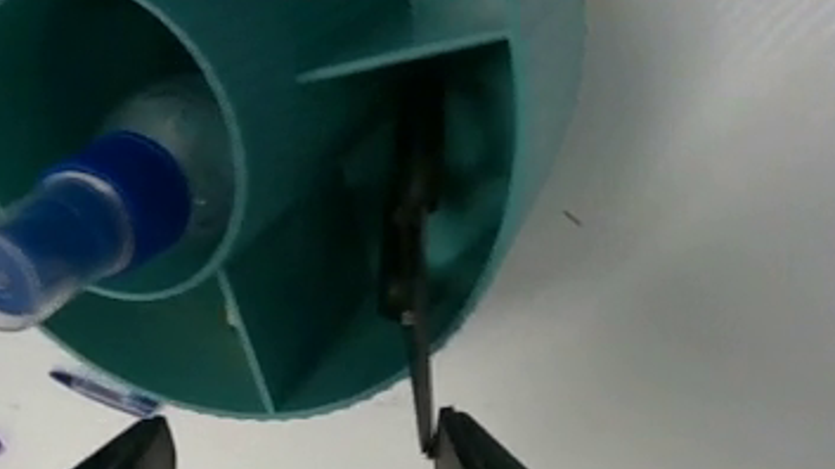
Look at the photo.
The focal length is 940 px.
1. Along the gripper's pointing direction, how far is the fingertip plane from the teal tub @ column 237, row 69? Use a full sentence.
Along the tool axis, the teal tub @ column 237, row 69 sits beyond the tool tip by 2.0 inches.
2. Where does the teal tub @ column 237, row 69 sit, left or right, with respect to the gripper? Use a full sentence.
For alignment with the teal tub @ column 237, row 69, the direction of travel is left.
